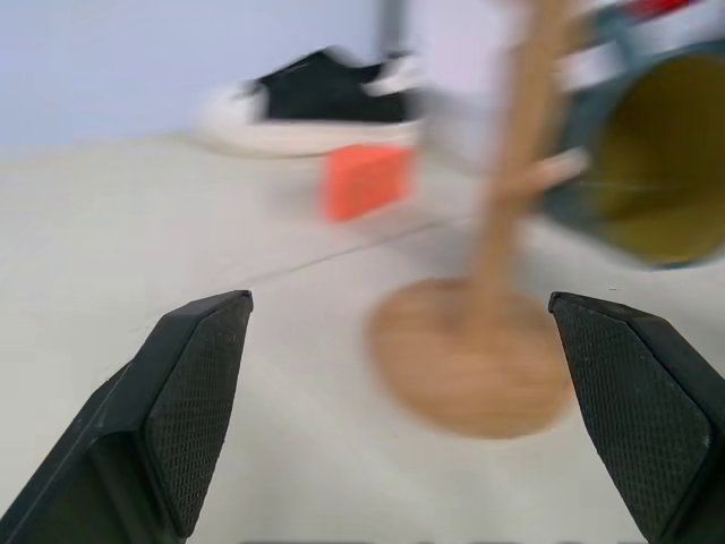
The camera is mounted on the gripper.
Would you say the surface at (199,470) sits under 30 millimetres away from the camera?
No

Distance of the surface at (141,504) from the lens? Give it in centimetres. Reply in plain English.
In camera coordinates, the surface at (141,504) has a depth of 6.1 centimetres.

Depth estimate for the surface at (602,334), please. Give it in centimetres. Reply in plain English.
The surface at (602,334) sits 8.2 centimetres from the camera.

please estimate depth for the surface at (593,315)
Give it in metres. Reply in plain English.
The range from the camera to the surface at (593,315) is 0.086 metres.

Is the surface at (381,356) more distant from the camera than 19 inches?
No

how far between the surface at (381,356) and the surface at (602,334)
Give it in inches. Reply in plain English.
The vector from the surface at (381,356) to the surface at (602,334) has a length of 7.5 inches.

